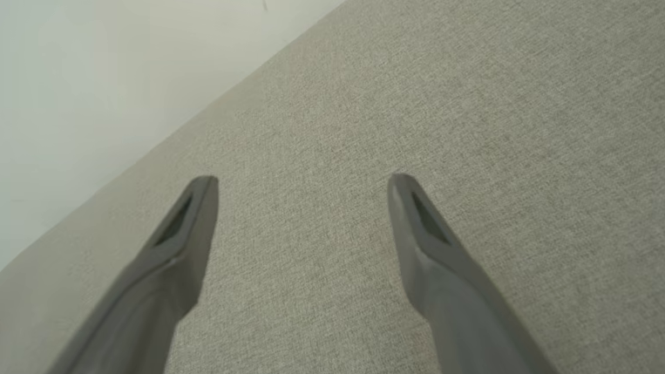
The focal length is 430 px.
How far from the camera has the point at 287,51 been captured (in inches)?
15.98

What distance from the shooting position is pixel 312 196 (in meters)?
0.249

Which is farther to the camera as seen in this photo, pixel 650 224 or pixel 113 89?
pixel 113 89

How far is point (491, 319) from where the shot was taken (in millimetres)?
74

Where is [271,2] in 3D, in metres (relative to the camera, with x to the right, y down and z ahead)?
(-0.080, -0.241, 0.534)

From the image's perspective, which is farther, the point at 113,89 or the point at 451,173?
the point at 113,89

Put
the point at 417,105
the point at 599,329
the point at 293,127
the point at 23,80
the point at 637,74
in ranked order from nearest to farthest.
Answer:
the point at 599,329 → the point at 637,74 → the point at 417,105 → the point at 293,127 → the point at 23,80

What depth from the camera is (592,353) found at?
0.146 metres

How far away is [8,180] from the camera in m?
0.688

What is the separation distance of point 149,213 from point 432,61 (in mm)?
259

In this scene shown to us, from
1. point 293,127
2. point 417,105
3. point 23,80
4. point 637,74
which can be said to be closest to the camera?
point 637,74

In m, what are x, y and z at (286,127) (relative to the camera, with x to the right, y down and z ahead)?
(-0.034, -0.043, 0.308)

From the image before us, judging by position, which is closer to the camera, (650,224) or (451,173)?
(650,224)

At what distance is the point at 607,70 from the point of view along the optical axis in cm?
18.5

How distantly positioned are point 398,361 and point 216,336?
4.21 inches

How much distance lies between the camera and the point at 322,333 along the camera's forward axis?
7.97 inches

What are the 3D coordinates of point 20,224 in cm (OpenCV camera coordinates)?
(-57.1, 7.0, 76.1)

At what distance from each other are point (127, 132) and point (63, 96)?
10.2cm

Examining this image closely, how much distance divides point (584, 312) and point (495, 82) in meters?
0.115

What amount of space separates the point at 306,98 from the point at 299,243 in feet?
0.410

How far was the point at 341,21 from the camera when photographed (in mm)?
366

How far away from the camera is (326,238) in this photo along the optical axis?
22.7 cm

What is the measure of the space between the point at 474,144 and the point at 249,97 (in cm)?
24.0
